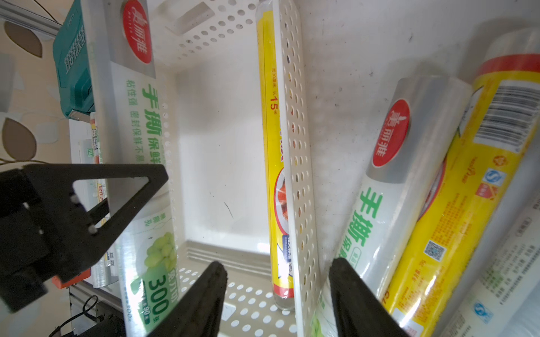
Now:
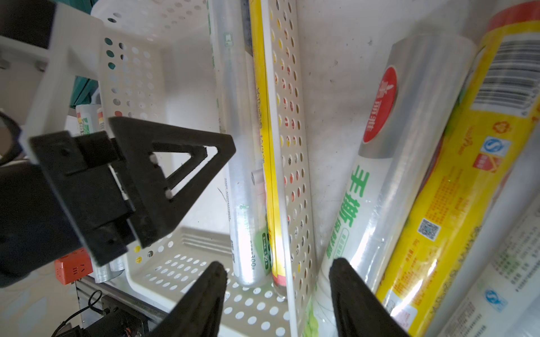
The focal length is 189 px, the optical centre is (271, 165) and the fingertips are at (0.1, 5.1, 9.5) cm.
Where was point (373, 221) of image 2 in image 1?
[380, 240]
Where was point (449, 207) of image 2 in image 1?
[454, 230]
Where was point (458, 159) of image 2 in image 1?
[462, 187]
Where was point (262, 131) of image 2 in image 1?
[269, 146]
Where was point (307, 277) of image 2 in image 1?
[312, 291]
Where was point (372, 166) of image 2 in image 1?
[385, 190]
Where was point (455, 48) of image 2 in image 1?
[454, 87]
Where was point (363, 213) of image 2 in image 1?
[376, 233]
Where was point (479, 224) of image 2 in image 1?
[476, 245]
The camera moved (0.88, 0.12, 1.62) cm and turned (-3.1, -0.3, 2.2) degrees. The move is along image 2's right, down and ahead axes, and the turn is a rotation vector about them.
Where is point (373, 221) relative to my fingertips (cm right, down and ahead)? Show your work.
Match in image 1: (380, 240)
Lens distortion: small
With the camera's turn undone = (380, 240) rotated by (3.1, 0.3, -2.2) degrees = (382, 224)
Shift in x = 382 - 373 = 9 px, too small to triangulate
Estimated depth ~ 14.2 cm
Right of the camera ~ 7.6 cm
Down from the camera ~ 3.9 cm
From the fingertips = (right, down, depth) - fingertips = (7.6, 3.9, 14.2) - (0.1, 5.1, 9.5) = (7.5, -1.2, 4.7) cm
Between the fingers? no
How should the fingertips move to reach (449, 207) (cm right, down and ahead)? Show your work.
Match in image 1: (454, 230)
Lens distortion: small
With the camera's turn undone = (454, 230) rotated by (3.1, 0.3, -2.2) degrees = (455, 212)
Shift in x = 455 - 449 = 6 px, too small to triangulate
Estimated depth ~ 12.8 cm
Right of the camera ~ 12.1 cm
Down from the camera ~ 2.6 cm
From the fingertips = (right, down, depth) - fingertips = (12.1, 2.6, 12.8) - (0.1, 5.1, 9.5) = (12.0, -2.5, 3.3) cm
Between the fingers? no
